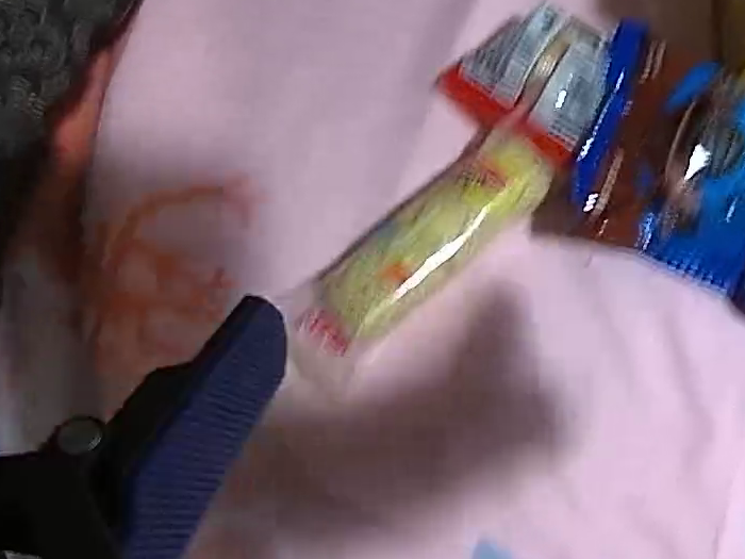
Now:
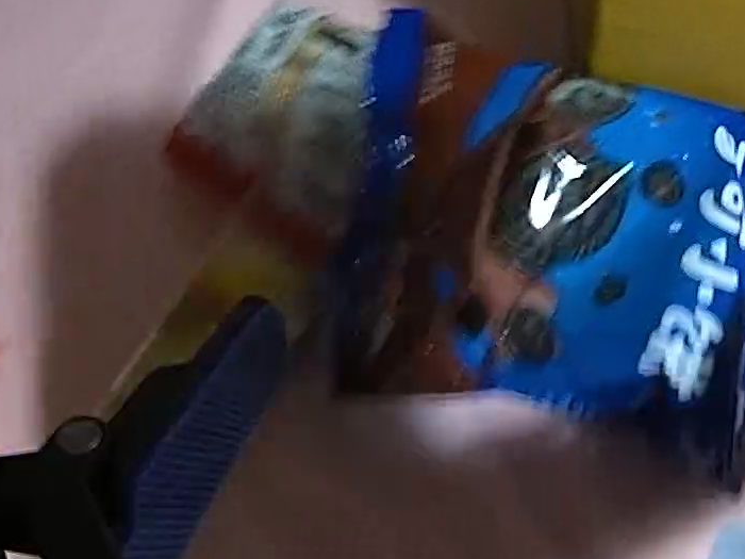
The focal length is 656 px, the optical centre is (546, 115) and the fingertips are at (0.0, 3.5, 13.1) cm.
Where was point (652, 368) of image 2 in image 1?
out of view
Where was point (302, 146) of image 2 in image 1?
[557, 92]
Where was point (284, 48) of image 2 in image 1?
[551, 31]
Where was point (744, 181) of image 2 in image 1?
out of view
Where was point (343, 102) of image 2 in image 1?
[590, 70]
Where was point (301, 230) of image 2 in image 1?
[550, 141]
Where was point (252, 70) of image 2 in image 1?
[531, 42]
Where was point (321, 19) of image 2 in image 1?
[572, 17]
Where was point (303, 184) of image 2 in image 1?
[555, 114]
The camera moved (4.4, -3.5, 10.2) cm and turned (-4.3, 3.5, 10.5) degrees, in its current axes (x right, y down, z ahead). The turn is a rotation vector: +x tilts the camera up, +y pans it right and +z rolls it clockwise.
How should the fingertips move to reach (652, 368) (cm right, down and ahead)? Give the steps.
In image 1: out of view, so can't triangulate
Estimated depth ≈ 12.2 cm
Right of the camera ≈ 2.1 cm
Down from the camera ≈ 5.0 cm
From the fingertips = (right, down, depth) - fingertips = (2.1, 5.0, 12.2) - (0.0, 3.5, 13.1) = (2.1, 1.5, -0.9) cm
Between the fingers? maybe
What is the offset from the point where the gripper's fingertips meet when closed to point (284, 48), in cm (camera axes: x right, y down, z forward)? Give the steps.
In image 1: (551, 31)
Lens distortion: too large to triangulate
Estimated depth ≈ 15.5 cm
Right of the camera ≈ -6.6 cm
Down from the camera ≈ -1.7 cm
From the fingertips = (right, down, depth) - fingertips = (-6.6, -1.7, 15.5) - (0.0, 3.5, 13.1) = (-6.6, -5.2, 2.4) cm
Between the fingers? no
